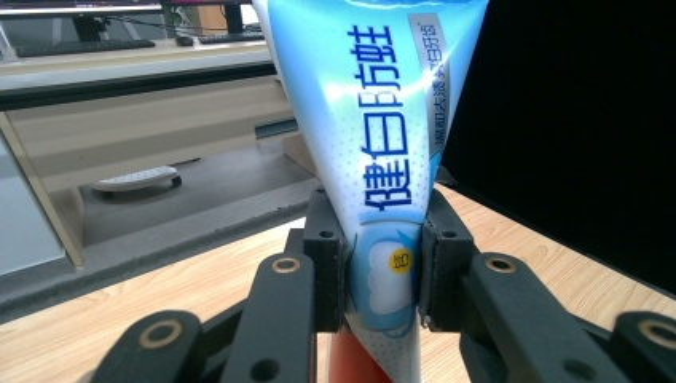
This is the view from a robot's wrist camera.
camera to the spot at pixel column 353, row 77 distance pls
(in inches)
3.2 inches
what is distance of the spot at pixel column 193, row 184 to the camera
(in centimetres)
201.0 centimetres
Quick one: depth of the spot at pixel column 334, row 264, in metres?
0.079 metres
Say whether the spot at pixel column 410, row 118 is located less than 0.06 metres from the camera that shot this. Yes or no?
no
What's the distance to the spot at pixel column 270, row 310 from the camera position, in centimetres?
5.9 centimetres
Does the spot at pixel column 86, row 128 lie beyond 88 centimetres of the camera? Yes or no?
yes
